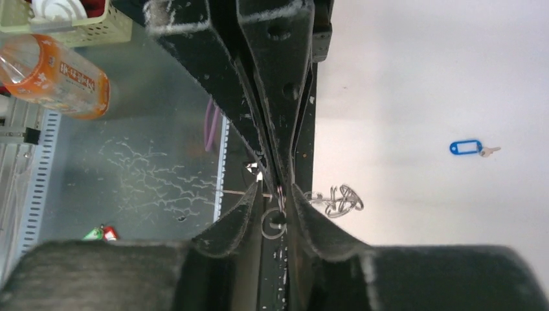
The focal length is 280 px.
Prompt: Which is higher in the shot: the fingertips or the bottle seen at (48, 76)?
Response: the bottle seen at (48, 76)

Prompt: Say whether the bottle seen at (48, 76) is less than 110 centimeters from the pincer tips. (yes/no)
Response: yes

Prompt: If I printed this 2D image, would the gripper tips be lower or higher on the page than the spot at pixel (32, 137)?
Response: lower

